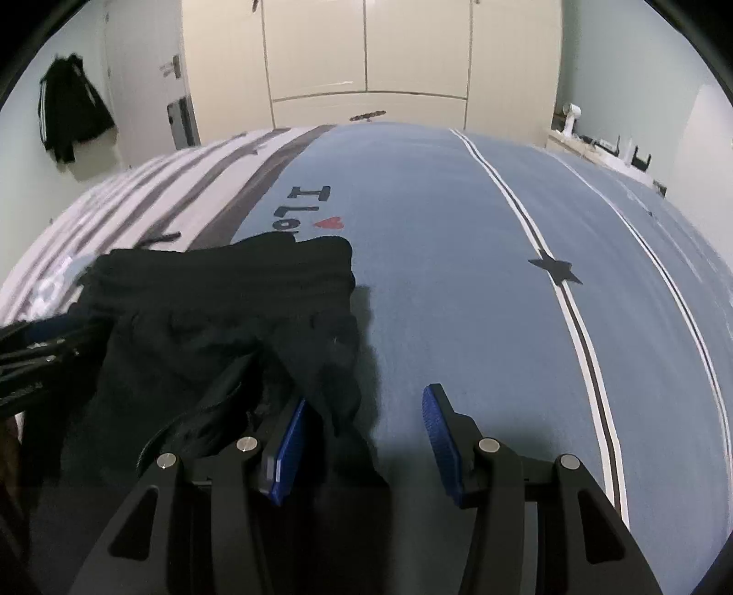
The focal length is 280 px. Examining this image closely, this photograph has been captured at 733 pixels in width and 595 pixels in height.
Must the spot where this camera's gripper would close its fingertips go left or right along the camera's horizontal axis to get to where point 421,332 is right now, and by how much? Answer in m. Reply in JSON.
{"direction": "right", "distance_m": 0.024}

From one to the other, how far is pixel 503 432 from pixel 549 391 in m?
0.033

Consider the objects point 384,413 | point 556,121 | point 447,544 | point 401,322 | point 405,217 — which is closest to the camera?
point 447,544

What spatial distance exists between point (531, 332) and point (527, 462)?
0.276 ft

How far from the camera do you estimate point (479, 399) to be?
109mm

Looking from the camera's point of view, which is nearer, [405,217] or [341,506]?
[341,506]

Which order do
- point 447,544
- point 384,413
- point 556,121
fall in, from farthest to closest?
point 556,121
point 384,413
point 447,544

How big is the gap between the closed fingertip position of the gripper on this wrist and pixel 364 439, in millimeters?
31

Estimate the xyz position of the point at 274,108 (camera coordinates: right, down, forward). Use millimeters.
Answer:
(-381, -834, 879)

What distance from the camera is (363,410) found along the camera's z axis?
0.109 meters

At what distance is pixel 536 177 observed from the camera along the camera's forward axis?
0.281 meters

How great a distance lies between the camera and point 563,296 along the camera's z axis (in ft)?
0.483

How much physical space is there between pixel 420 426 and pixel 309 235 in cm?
14.3

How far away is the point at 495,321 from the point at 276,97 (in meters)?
1.205

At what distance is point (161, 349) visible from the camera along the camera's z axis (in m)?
0.124

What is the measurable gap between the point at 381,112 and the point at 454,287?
1.063 m

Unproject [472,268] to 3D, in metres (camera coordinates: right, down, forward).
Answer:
(0.063, -0.027, 0.163)

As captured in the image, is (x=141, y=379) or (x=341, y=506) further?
(x=141, y=379)

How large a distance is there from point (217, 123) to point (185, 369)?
1305mm

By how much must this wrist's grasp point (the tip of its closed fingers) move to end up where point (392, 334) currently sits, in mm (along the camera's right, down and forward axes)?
(10, -27, 3)

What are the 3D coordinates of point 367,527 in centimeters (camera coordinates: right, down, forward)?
(0.0, 7.5, 7.9)

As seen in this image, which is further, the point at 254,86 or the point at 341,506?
the point at 254,86

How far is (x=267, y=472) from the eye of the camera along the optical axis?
0.064m

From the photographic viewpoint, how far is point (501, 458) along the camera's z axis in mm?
64

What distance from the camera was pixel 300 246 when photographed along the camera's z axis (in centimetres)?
17.4

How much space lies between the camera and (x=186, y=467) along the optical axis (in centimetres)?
6.2

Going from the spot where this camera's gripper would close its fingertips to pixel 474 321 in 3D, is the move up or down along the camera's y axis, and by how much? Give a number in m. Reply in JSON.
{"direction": "up", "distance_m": 0.032}
